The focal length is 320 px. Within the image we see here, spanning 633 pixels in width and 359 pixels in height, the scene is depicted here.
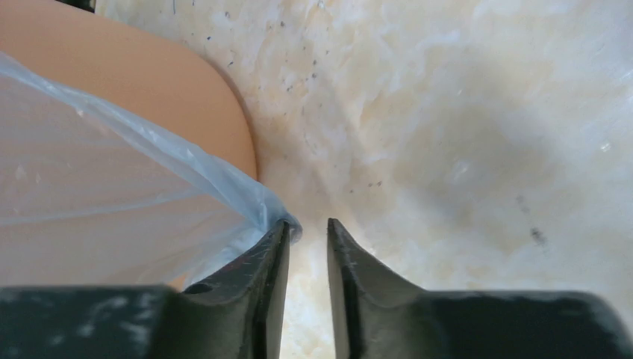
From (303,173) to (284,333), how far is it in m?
0.12

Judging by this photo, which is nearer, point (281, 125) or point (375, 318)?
point (375, 318)

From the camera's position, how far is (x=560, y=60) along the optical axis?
12.5cm

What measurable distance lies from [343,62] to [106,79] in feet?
0.40

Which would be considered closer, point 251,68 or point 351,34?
point 351,34

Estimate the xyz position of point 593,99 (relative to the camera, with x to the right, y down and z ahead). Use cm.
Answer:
(10.4, -3.1, 12.0)

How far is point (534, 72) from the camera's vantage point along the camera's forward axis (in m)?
0.13

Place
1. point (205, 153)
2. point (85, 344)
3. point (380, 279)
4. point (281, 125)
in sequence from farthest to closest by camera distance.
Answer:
point (281, 125), point (205, 153), point (380, 279), point (85, 344)

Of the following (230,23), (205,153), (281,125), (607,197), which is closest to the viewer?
(607,197)

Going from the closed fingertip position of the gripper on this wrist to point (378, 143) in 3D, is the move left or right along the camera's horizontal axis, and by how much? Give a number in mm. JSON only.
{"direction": "right", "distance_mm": 37}

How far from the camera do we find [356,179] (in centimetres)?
18.4

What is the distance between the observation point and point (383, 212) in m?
0.18

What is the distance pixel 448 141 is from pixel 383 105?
3.9 cm

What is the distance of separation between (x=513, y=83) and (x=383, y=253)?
103 mm

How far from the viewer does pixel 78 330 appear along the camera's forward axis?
3.0 centimetres

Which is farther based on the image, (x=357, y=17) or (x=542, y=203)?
(x=357, y=17)

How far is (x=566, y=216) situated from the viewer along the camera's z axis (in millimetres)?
128

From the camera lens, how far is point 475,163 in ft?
0.48

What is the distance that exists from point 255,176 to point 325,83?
0.08m

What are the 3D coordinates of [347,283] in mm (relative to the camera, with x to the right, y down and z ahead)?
(8, 26, 83)

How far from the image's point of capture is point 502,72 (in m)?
0.14

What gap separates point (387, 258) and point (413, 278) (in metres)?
0.02

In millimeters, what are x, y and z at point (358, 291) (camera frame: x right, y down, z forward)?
(9, 24, 72)

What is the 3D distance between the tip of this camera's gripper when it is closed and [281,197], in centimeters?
7.4

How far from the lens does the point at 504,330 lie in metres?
0.03

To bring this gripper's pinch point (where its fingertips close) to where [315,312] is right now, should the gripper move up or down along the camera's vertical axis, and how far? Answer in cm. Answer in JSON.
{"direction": "down", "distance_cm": 6.5}

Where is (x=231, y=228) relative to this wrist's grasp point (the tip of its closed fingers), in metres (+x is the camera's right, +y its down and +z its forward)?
(-0.041, 0.004, 0.021)
